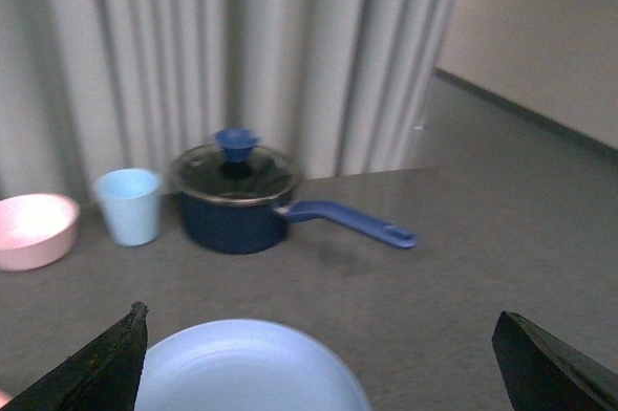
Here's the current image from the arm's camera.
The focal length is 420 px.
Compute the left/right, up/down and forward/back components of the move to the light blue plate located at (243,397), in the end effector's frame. 4.4 cm left, then 25.4 cm down, then 17.6 cm forward
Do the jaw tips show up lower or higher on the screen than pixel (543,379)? Higher
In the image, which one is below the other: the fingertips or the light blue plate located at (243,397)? The light blue plate located at (243,397)
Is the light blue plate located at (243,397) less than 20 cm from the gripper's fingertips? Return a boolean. False
